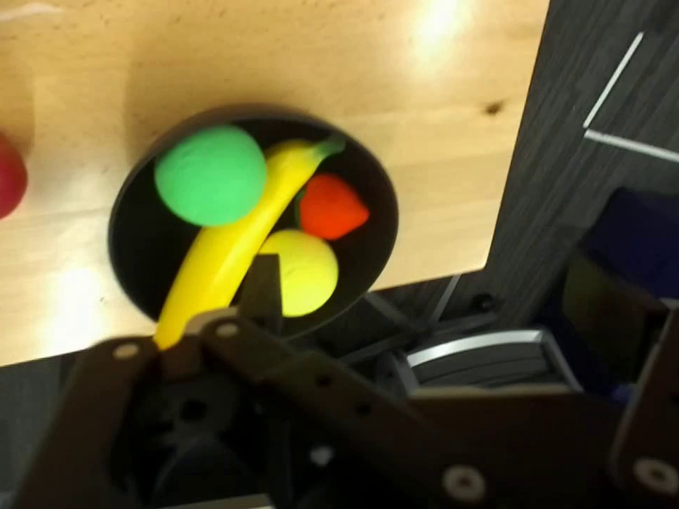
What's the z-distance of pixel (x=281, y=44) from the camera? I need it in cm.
Around 30.6 cm.
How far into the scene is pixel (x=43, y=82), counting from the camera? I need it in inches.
Around 11.2 in.
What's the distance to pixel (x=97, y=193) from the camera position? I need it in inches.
Around 13.0 in.
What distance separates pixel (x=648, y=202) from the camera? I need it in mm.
Around 1696 mm.
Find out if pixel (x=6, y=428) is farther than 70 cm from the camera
Yes.
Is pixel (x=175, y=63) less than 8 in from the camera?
No.
